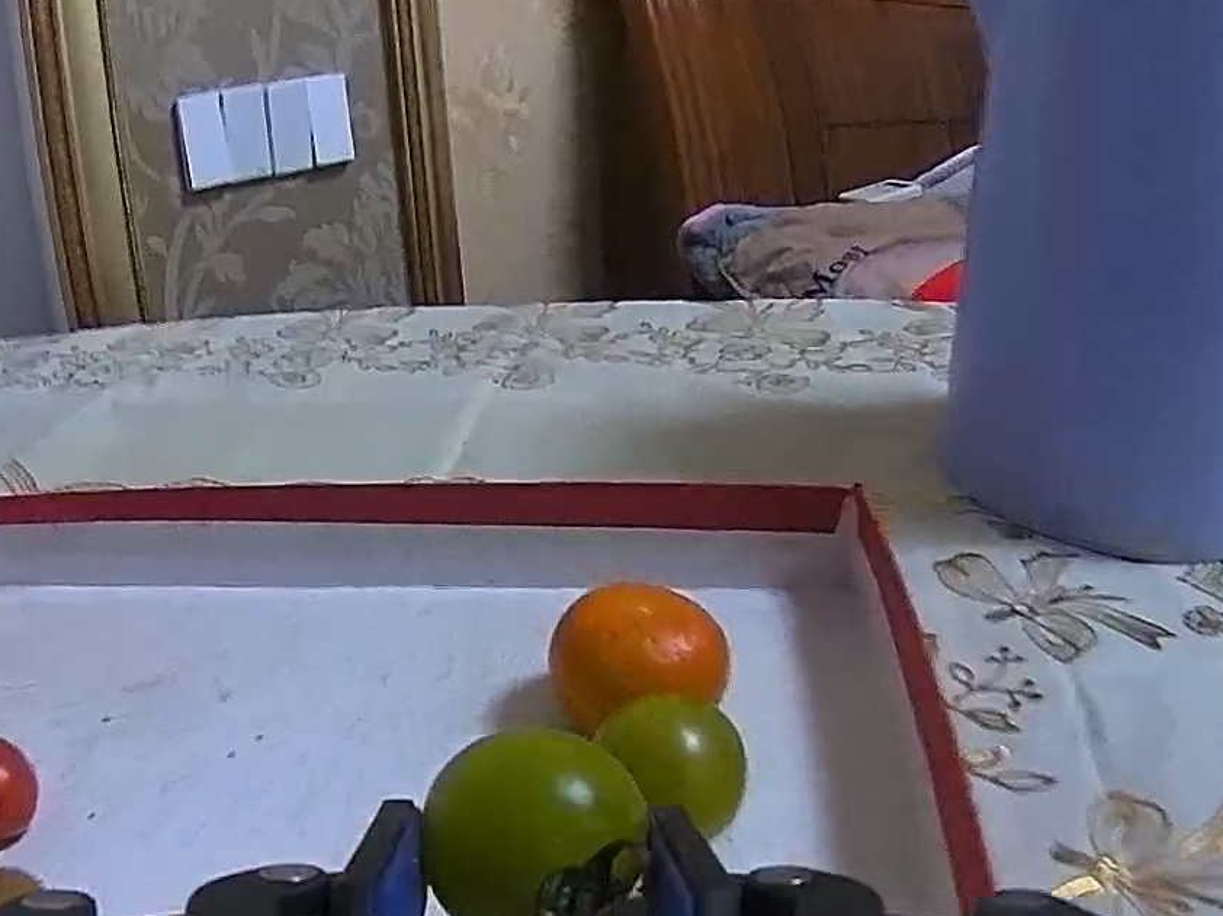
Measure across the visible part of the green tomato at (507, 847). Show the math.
True size ≈ 2.9 cm
Opposite edges: (445, 908), (606, 752)
Apparent size = sqrt((606 - 445)^2 + (908 - 752)^2) = 224 px
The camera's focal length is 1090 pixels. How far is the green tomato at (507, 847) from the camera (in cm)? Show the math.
Distance = focal length * true size / apparent size = 1090 * 2.9 / 224 = 14.1 cm
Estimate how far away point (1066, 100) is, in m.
0.30
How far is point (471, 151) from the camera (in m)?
1.13
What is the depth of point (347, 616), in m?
0.33
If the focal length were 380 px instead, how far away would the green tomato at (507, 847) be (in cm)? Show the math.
Distance = focal length * true size / apparent size = 380 * 2.9 / 224 = 4.9 cm
